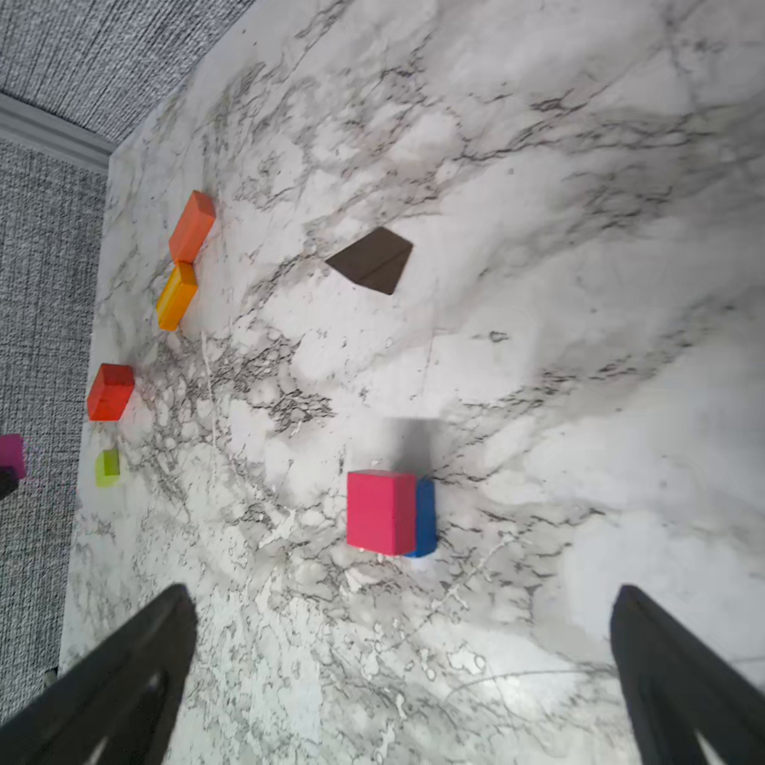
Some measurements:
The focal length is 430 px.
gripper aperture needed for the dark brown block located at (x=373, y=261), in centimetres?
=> 3 centimetres
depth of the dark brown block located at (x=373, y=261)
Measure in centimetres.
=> 22 centimetres
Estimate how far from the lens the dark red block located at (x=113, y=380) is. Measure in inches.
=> 18 inches
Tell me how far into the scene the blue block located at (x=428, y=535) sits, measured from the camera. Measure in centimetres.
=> 19 centimetres
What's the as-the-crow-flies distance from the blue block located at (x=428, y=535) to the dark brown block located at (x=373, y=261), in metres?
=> 0.13 metres
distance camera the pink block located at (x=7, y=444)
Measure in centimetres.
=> 30 centimetres
